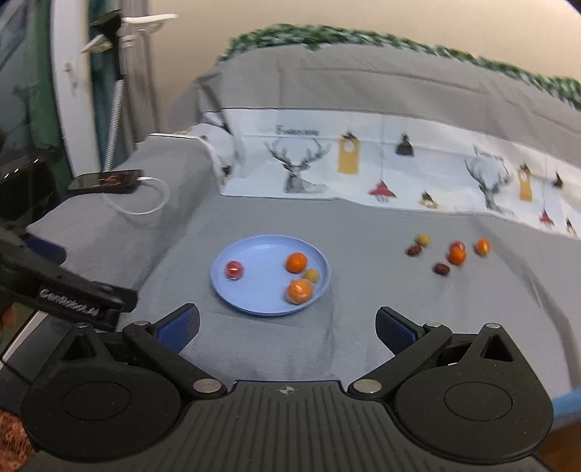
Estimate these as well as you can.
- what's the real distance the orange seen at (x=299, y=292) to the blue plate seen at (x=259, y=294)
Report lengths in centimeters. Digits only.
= 7.2
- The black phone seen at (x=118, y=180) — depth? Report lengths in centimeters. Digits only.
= 43.2
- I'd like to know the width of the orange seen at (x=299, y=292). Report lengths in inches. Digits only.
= 1.6
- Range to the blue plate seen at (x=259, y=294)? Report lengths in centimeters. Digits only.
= 43.8
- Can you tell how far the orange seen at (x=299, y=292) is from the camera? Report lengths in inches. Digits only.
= 16.1
